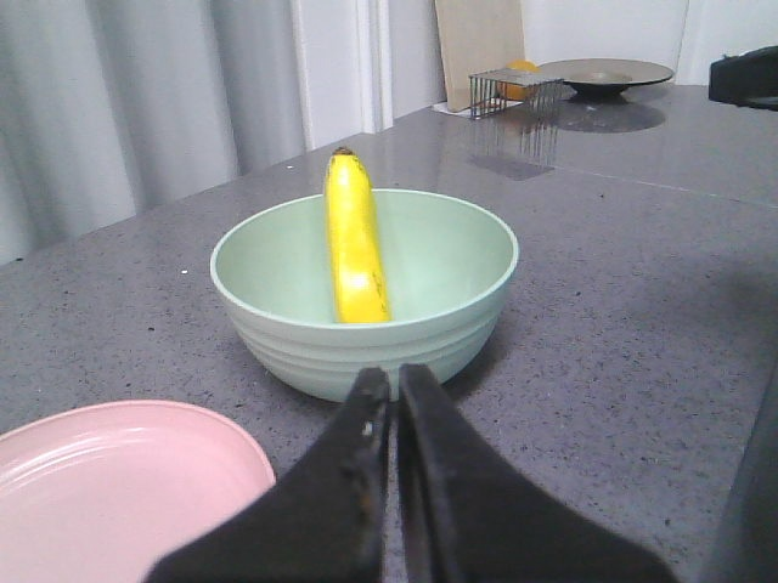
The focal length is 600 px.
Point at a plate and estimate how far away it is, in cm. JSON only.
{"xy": [114, 491], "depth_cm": 32.4}
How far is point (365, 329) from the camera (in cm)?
29.8
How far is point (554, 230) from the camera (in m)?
0.616
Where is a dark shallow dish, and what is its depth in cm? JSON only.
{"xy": [605, 75], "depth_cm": 111.3}
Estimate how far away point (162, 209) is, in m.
0.670
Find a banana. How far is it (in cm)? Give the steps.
Location: (353, 243)
Edges: (327, 239), (378, 233)
Apparent size = sqrt((378 - 327)^2 + (239 - 233)^2) = 51 px
Actual size: about 3.8 cm
Depth = focal length * actual size / apparent size = 600 * 3.8 / 51 = 44.7 cm
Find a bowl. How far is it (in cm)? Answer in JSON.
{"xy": [444, 273], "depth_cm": 45.9}
